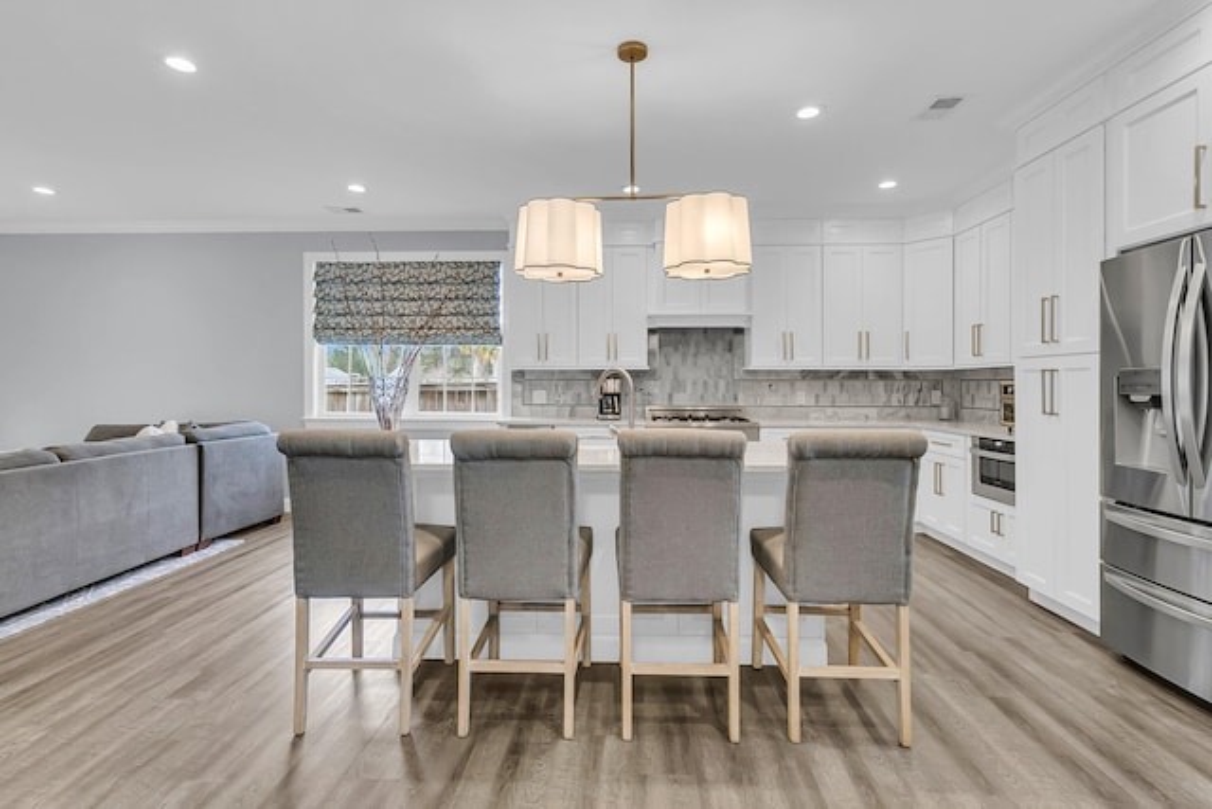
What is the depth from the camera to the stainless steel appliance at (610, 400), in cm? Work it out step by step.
Opposite edges: (611, 375), (611, 420)
True span parallel to the image plane: about 37.5 cm
Apparent span = 420 - 375 = 45 px
Focal length: about 630 px
Depth = focal length * true span / apparent span = 630 * 37.5 / 45 = 525.0 cm
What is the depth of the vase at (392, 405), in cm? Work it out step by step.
Opposite edges: (390, 373), (390, 431)
True span parallel to the image plane: about 25.6 cm
Apparent span = 431 - 373 = 58 px
Depth = focal length * true span / apparent span = 630 * 25.6 / 58 = 278.1 cm
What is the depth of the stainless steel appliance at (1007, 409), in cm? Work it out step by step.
Opposite edges: (1008, 380), (1010, 431)
True span parallel to the image plane: about 34.0 cm
Apparent span = sqrt((1010 - 1008)^2 + (431 - 380)^2) = 51 px
Depth = focal length * true span / apparent span = 630 * 34.0 / 51 = 420.0 cm
